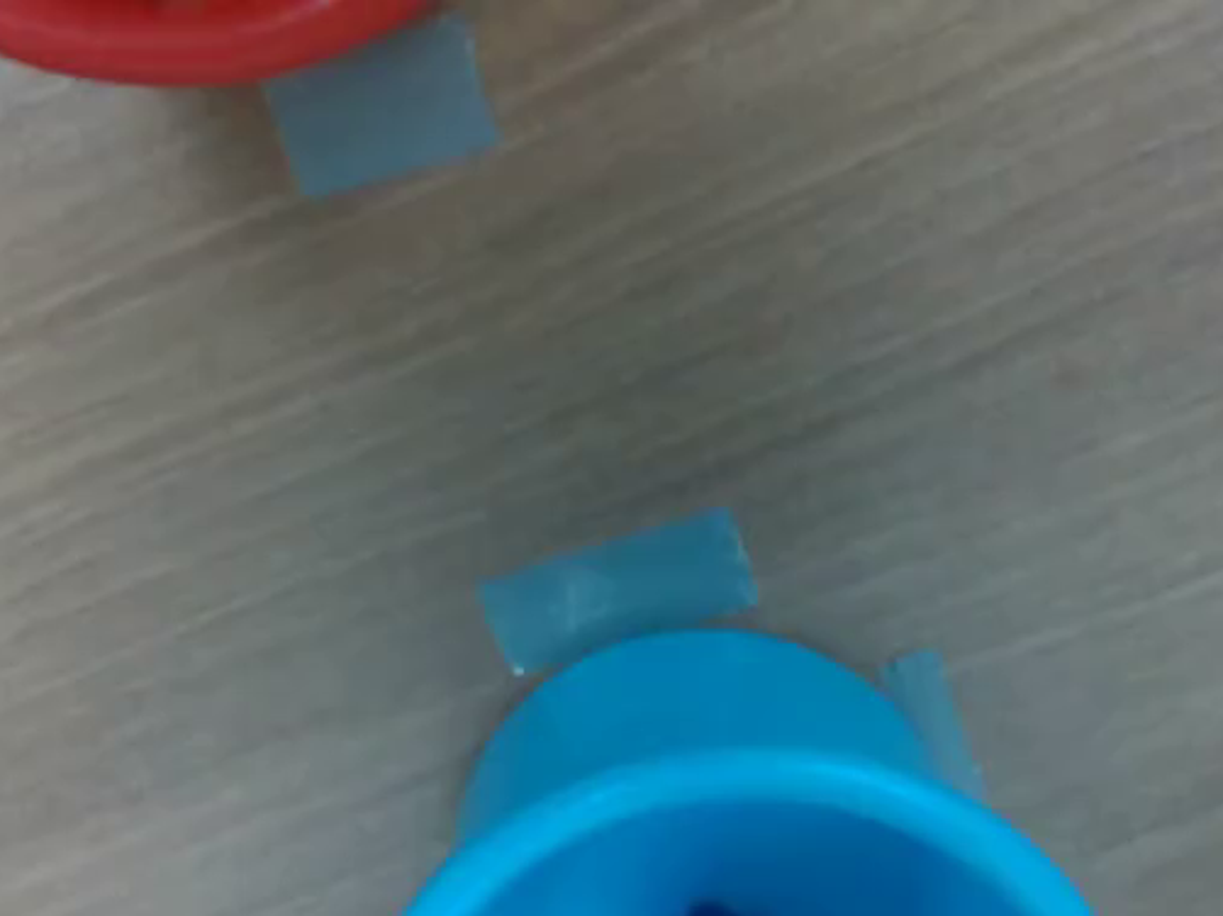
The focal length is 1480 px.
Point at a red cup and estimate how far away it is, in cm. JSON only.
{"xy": [152, 42], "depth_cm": 15.1}
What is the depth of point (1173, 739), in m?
0.254
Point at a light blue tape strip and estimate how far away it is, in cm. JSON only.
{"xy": [676, 573], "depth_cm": 24.6}
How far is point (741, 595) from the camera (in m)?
0.247
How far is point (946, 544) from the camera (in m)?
0.244
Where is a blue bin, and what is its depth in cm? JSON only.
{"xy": [710, 766], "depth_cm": 17.8}
